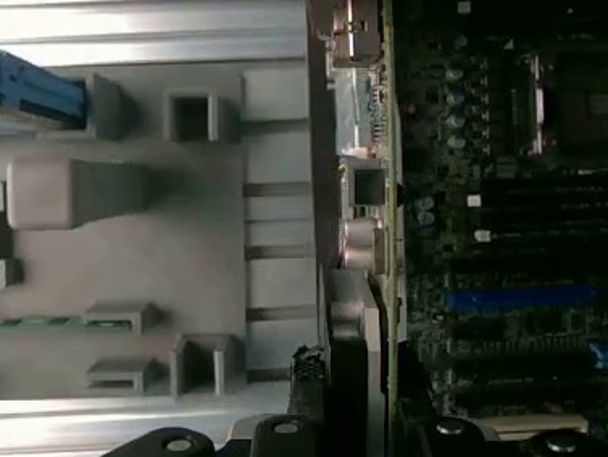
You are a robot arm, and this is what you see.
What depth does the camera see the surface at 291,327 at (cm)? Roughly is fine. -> 41
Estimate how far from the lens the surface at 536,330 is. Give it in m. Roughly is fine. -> 0.40
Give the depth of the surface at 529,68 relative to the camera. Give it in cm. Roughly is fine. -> 38
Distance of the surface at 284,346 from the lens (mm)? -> 413
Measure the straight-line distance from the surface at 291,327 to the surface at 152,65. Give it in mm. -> 188
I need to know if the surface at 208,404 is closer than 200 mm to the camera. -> No.
